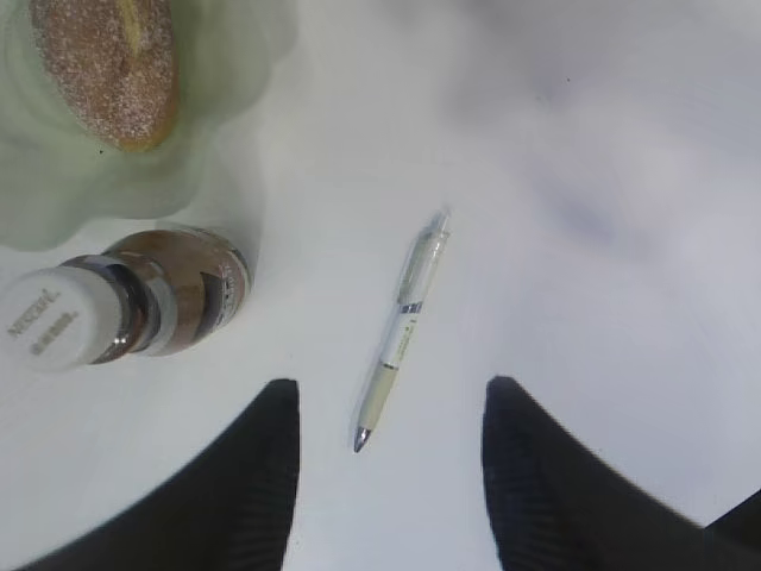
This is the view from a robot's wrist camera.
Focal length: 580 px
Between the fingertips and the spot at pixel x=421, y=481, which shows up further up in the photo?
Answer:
the fingertips
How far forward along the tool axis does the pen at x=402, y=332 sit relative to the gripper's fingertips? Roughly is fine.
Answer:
20 centimetres
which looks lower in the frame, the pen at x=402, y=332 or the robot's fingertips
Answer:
the robot's fingertips
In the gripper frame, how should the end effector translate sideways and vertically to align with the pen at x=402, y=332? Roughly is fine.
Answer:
1 centimetre right, 8 centimetres down
